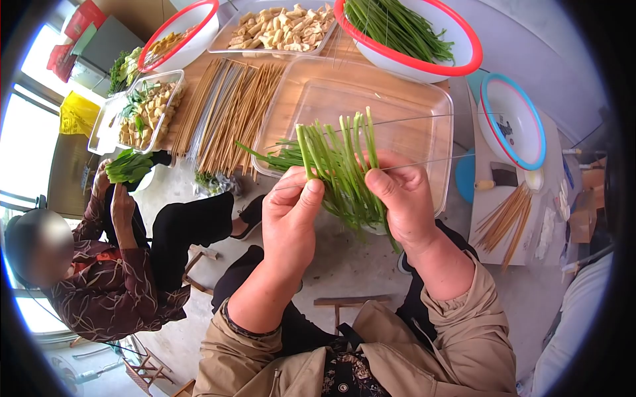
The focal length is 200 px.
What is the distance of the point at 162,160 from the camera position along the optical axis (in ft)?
2.550

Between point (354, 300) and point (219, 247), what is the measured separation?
0.676 meters

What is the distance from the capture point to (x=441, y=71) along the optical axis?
27.6cm

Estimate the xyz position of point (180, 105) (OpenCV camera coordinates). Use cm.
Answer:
(-38.8, -25.7, 48.6)

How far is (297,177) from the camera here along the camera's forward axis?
0.216m

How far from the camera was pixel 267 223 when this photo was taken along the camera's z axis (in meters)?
0.225

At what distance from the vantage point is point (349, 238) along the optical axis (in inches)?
32.23

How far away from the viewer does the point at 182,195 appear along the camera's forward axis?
98.5cm

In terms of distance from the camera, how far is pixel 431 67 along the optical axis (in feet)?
0.900

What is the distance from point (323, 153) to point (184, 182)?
1.073m

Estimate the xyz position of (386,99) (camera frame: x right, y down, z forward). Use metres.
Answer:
(0.171, -0.202, 0.395)

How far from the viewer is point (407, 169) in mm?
199

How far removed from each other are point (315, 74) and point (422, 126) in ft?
0.896

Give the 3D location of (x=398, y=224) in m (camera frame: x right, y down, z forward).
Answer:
(0.096, 0.037, 0.201)

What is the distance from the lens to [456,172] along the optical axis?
28.59 inches

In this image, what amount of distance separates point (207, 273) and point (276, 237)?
897mm
